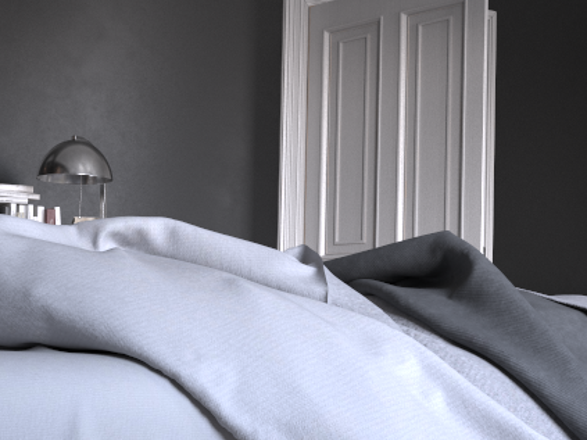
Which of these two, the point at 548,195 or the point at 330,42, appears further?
the point at 548,195

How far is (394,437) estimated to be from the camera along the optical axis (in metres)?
1.71

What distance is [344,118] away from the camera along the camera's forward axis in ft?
20.6

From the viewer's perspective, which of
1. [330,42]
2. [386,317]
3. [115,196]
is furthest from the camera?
[330,42]

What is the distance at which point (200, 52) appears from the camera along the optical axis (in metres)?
6.14

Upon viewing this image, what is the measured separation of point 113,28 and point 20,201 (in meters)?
1.13

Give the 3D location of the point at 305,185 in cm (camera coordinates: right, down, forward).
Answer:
(6, -18, 640)

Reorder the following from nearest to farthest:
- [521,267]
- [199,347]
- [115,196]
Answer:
[199,347] → [115,196] → [521,267]

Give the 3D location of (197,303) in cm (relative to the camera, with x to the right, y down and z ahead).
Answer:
(-14, 12, 179)

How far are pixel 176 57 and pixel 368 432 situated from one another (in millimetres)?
4549

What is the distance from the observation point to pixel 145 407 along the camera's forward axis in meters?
1.63

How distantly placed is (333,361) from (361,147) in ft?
14.7

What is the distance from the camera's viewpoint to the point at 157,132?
235 inches

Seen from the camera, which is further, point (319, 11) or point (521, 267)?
point (521, 267)

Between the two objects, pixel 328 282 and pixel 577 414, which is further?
pixel 328 282

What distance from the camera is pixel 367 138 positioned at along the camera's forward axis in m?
6.17

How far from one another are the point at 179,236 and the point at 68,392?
0.54m

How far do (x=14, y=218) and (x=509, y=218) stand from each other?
5476 millimetres

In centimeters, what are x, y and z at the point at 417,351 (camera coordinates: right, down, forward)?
(18, 20, 185)

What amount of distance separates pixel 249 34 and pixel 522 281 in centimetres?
216

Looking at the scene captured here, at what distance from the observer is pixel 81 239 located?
2.07 meters

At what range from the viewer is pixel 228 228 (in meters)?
6.15

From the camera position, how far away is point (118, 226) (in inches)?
81.5
